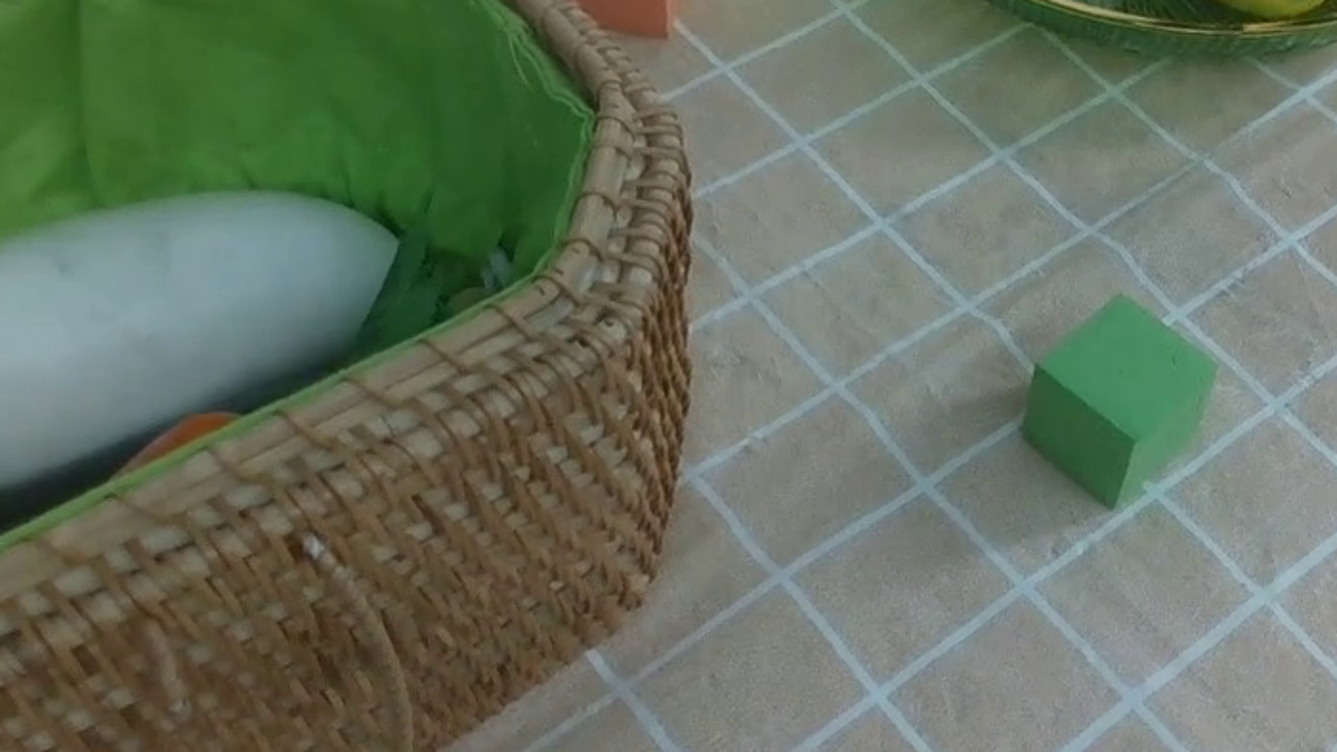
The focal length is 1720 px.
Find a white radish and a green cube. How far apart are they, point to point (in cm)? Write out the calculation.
White radish: at (79, 333), depth ≈ 38.1 cm
Green cube: at (1122, 376), depth ≈ 46.0 cm
Difference in the image plane ≈ 24.0 cm
Depth difference = 46.0 − 38.1 = 7.9 cm
Total distance = √(difference in the image plane² + depth difference²) = √(24.0² + 7.9²) = 25.3 cm
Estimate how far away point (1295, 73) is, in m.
0.601
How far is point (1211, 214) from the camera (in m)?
0.556
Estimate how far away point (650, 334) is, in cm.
36.5
